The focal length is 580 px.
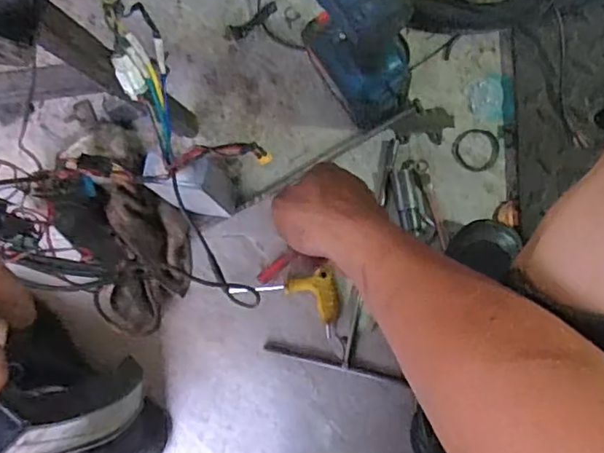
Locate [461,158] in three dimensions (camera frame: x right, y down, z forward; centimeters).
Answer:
(19.2, -8.2, 68.2)

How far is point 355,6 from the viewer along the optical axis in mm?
431

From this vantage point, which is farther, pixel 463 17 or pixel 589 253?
pixel 463 17

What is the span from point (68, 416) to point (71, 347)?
1.383 ft

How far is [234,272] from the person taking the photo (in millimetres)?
702

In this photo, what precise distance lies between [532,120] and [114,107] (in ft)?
1.652

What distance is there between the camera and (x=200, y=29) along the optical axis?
0.736 meters

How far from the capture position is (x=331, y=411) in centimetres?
67.4

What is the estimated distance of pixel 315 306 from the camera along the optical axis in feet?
2.238

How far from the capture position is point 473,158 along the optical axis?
2.226 ft

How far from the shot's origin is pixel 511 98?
0.676 meters

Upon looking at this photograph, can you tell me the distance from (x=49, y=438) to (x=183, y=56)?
53.2 centimetres

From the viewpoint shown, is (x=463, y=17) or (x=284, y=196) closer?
(x=284, y=196)

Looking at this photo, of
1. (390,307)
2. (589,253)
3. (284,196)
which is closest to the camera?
(589,253)

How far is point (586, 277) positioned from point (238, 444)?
0.526 meters

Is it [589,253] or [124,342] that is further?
[124,342]

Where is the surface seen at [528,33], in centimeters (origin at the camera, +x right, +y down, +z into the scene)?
(26.8, -22.8, 66.4)

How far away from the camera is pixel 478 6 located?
0.707 m

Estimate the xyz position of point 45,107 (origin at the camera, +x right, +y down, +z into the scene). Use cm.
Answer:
(-29.8, -14.0, 74.8)

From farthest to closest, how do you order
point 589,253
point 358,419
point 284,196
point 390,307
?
point 358,419
point 284,196
point 390,307
point 589,253

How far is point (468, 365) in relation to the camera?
10.16 inches

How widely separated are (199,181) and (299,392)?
269mm

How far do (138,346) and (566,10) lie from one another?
62.2 centimetres
